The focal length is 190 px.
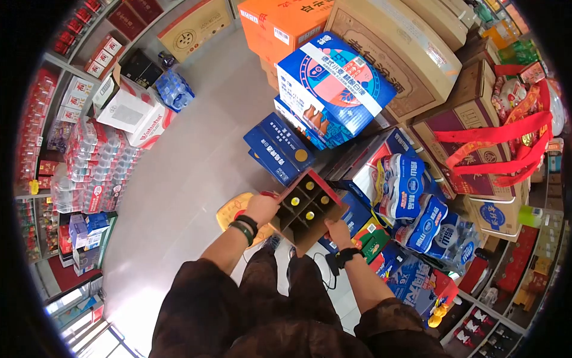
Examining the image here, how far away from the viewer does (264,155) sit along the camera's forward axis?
2.560 ft

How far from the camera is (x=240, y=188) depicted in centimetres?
120.6

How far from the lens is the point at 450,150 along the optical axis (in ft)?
1.37

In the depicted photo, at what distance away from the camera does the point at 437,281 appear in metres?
0.41

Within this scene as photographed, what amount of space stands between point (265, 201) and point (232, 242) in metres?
0.18

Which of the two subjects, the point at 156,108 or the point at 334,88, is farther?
the point at 156,108

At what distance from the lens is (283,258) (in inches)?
41.81

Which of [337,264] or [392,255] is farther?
[392,255]

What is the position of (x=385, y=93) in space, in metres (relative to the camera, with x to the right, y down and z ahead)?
(0.273, -0.241, 0.420)

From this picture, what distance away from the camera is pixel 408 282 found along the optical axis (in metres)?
0.53

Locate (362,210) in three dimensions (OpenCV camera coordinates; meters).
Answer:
(0.287, 0.119, 0.647)

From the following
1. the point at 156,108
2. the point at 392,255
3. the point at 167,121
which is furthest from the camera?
the point at 167,121

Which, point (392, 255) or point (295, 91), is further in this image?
point (392, 255)

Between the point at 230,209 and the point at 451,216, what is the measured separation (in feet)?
3.50

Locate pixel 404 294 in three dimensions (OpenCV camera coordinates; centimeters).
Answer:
(45.4, 45.5, 50.4)

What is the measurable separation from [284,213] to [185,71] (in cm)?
135.4

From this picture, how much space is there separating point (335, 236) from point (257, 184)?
78.1 cm

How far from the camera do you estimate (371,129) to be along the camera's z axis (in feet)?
2.58

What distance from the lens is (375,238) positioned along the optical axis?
647 mm

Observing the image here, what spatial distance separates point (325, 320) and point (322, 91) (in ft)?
2.19

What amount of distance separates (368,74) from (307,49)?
181mm

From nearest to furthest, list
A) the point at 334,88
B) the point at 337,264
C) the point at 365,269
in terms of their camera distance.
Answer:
the point at 365,269 → the point at 334,88 → the point at 337,264

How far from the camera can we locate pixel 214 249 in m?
0.33
